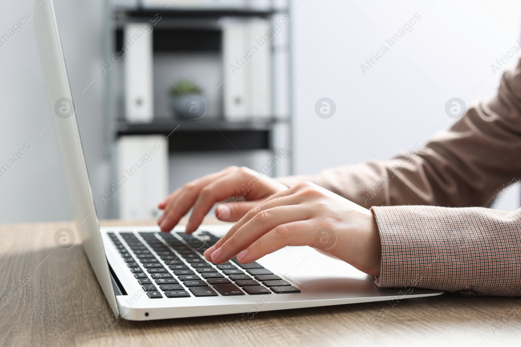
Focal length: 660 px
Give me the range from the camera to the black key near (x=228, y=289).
53.1 cm or so.
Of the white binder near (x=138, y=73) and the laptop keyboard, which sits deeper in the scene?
The white binder.
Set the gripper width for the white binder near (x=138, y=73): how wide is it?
Maybe 8.1 cm.
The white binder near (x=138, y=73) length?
28.4 cm.
